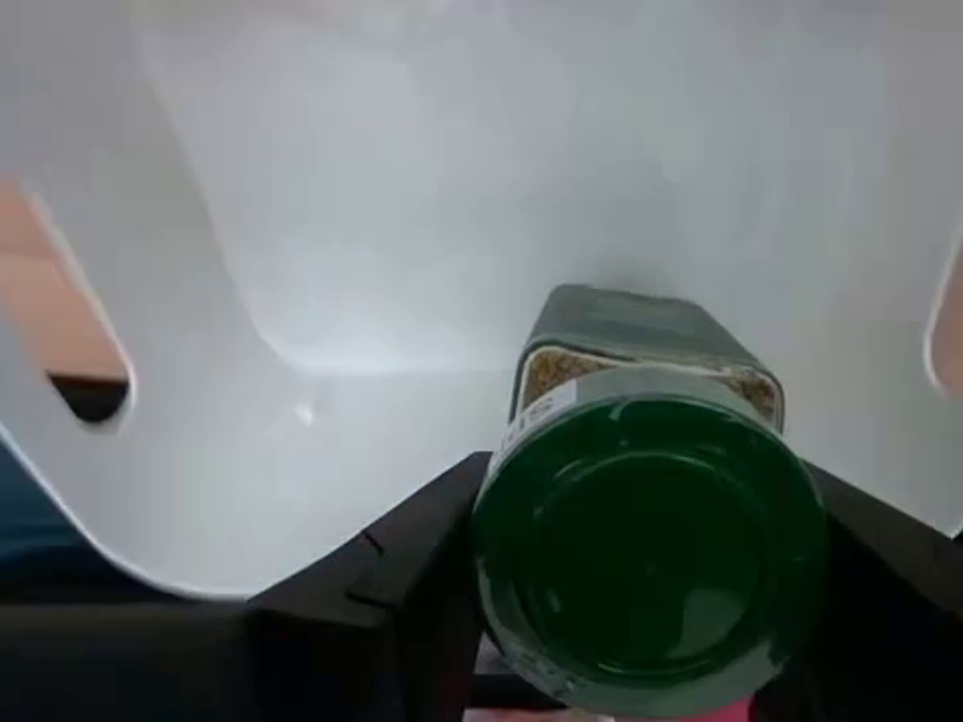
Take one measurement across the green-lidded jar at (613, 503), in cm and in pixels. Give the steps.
True span ≈ 4.0 cm
Endpoints: (484, 484), (828, 535)
Span in the image = √((828 - 484)² + (535 - 484)²) = 348 px
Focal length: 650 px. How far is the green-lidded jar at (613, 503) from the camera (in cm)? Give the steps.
Depth = focal length × true span / span in the image = 650 × 4.0 / 348 = 7.5 cm
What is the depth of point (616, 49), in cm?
15.5
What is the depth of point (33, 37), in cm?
15.6
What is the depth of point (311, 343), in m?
0.21
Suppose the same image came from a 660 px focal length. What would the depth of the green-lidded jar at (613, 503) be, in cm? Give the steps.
Depth = focal length × true span / span in the image = 660 × 4.0 / 348 = 7.6 cm
